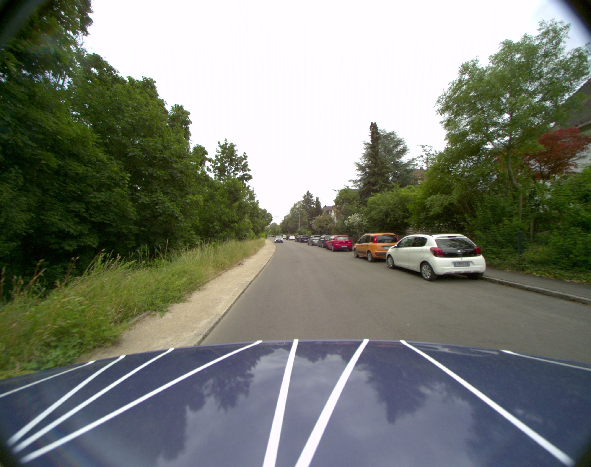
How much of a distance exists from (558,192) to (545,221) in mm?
3856

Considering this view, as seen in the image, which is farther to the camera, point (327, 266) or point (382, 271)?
point (327, 266)

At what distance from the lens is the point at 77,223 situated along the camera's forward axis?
726 cm

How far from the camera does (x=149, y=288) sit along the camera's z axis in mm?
4871

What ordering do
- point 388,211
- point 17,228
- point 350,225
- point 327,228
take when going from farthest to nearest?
point 327,228 > point 350,225 > point 388,211 > point 17,228

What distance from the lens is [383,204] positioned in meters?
17.2

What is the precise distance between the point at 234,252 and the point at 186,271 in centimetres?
520

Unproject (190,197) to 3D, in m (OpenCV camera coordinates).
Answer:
(-6.04, -2.17, 11.81)

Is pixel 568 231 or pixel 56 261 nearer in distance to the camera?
pixel 568 231

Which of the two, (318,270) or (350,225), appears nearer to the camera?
(318,270)

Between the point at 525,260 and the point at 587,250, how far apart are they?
5.74ft

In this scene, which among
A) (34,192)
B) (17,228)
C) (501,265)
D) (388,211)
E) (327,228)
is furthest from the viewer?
(327,228)

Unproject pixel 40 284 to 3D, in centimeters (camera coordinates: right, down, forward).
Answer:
(-801, 150, 648)

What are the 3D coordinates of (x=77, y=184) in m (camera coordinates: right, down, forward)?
(-8.04, -1.88, 7.62)

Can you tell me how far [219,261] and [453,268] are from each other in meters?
8.12

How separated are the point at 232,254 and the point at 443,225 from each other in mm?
11891

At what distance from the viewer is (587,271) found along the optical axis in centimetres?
551

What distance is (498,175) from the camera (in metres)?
10.6

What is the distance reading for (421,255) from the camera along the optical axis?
21.7 ft

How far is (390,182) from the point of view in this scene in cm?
2537

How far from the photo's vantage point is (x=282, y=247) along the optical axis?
1026 inches

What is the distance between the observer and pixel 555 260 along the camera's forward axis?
6136mm

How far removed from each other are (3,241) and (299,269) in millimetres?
8550
